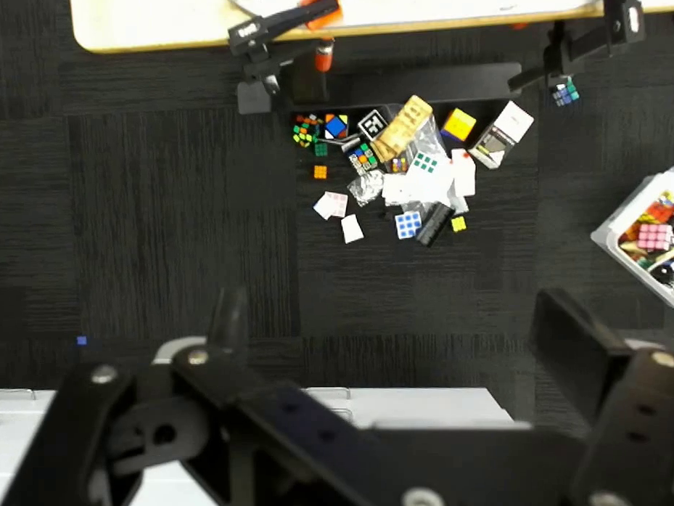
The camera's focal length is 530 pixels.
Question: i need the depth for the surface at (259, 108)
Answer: 136.1 centimetres

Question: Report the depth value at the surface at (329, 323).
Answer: 145.4 centimetres

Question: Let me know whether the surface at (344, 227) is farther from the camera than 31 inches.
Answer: Yep

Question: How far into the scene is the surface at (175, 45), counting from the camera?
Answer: 50.4 centimetres

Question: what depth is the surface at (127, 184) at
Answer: 139.9 centimetres

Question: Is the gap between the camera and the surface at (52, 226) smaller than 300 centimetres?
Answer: Yep

